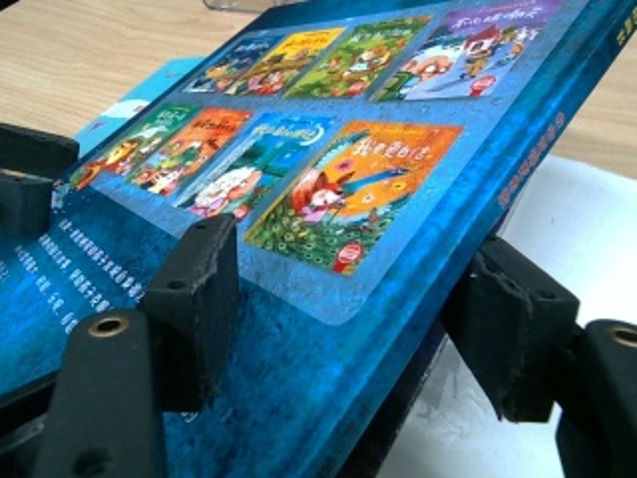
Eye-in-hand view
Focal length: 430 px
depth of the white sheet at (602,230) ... 165 millimeters
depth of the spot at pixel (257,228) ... 114 millimeters
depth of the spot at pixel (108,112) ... 300 millimeters
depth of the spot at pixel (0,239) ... 200 millimeters
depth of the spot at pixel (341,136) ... 134 millimeters
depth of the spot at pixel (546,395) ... 75 millimeters
